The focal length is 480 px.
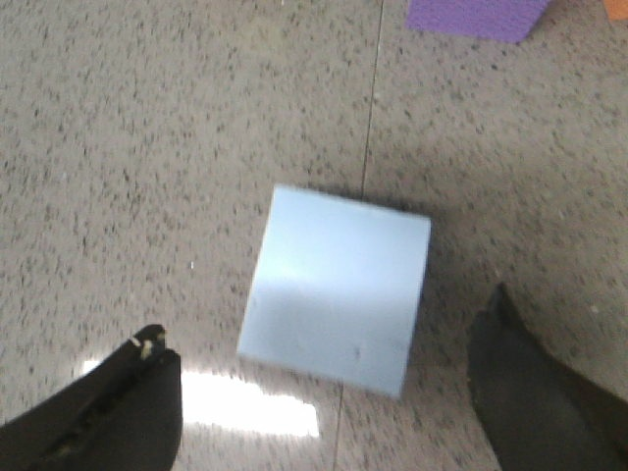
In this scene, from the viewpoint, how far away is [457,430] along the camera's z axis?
0.720ft

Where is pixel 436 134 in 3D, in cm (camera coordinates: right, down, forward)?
(6.3, -4.5, 24.3)

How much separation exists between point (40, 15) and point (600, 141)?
29.9cm

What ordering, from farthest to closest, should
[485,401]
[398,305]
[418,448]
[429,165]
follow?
[429,165], [418,448], [398,305], [485,401]

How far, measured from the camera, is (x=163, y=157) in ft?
0.813

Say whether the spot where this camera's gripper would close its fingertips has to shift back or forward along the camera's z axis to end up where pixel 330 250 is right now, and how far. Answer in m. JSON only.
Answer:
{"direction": "forward", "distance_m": 0.059}

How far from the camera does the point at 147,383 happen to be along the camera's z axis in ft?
0.320

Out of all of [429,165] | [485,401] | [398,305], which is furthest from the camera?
[429,165]

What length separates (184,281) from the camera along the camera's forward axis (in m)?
0.236

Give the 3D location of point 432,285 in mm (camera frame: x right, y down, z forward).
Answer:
(58, 29, 231)

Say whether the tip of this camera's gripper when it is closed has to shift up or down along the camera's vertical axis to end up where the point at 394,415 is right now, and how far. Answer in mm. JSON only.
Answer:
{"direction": "down", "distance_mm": 55}

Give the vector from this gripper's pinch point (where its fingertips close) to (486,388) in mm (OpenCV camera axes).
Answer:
(35, 3, -12)

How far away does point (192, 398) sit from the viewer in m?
0.227

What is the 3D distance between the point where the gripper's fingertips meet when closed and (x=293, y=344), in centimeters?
5.6

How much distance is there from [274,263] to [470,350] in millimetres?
81

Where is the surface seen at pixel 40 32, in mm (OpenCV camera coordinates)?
(-146, -103, 263)

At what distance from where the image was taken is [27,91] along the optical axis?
0.258 m

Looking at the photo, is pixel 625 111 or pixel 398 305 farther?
pixel 625 111

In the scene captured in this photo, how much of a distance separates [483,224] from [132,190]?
0.174m

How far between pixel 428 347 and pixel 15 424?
184 mm

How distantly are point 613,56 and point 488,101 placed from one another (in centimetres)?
6.8

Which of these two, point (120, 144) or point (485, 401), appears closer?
point (485, 401)

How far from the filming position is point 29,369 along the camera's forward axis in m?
0.231

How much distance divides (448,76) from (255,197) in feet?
0.383

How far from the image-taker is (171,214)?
0.242 m

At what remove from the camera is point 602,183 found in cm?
23.5

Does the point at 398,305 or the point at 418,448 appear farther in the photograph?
the point at 418,448
